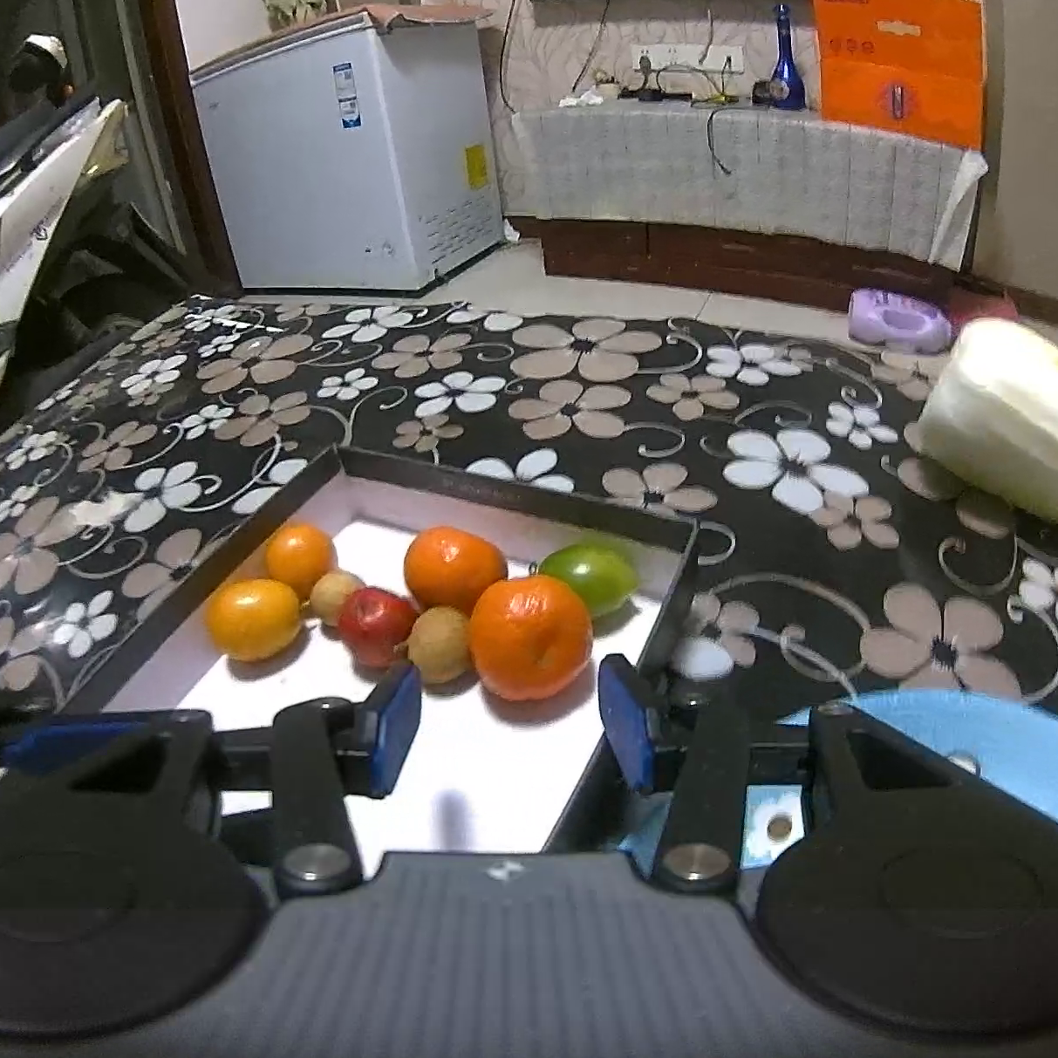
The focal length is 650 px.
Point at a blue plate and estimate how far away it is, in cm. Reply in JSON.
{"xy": [1020, 765], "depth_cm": 14.6}
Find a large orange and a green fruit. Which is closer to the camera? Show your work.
Large orange: pixel (529, 638), depth ≈ 20.4 cm
Green fruit: pixel (591, 576), depth ≈ 23.4 cm
Depths: 20.4 < 23.4
Closer to the camera: large orange
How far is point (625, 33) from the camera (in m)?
1.57
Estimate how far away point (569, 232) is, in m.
1.72
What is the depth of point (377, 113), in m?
1.47
